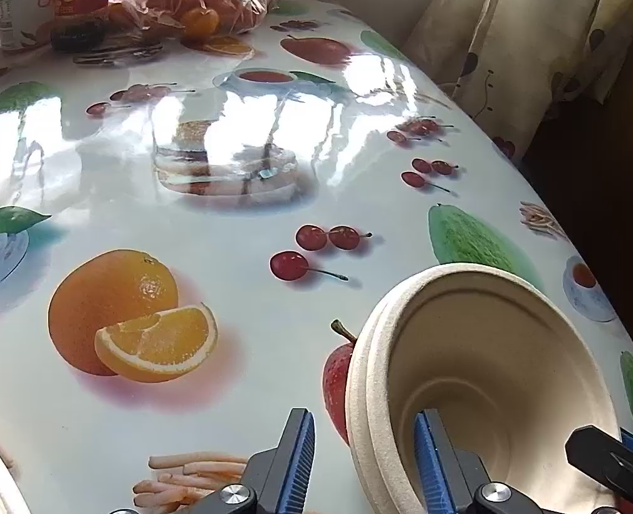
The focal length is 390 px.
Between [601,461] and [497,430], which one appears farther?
[497,430]

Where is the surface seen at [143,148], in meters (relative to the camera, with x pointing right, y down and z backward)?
(-0.113, -0.074, -0.229)

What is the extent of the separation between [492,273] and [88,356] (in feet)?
0.58

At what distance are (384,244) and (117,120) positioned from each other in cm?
20.8

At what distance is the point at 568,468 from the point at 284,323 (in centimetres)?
15.0

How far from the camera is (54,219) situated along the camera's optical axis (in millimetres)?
177

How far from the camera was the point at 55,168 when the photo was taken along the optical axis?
0.20m

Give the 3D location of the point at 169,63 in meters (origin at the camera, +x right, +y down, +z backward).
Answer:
(-0.139, -0.184, -0.310)

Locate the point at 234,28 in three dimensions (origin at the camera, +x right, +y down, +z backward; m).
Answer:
(-0.096, -0.259, -0.372)

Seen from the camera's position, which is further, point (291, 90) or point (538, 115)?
point (538, 115)

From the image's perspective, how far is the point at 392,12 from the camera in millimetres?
653

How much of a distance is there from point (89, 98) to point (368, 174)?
9.04 inches

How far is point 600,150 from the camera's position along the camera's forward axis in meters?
0.75

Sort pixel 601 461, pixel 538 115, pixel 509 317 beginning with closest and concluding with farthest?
pixel 601 461, pixel 509 317, pixel 538 115

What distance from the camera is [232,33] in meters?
0.38

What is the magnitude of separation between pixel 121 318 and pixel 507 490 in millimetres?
161

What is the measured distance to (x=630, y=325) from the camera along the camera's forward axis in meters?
0.71

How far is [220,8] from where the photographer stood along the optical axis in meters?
0.34

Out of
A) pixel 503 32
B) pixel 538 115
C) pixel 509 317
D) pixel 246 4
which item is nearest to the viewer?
pixel 509 317

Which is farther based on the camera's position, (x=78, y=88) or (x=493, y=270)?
(x=78, y=88)

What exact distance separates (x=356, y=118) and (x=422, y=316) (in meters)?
0.23

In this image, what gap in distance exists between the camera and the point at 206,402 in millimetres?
146

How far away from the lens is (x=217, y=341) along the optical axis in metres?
0.16
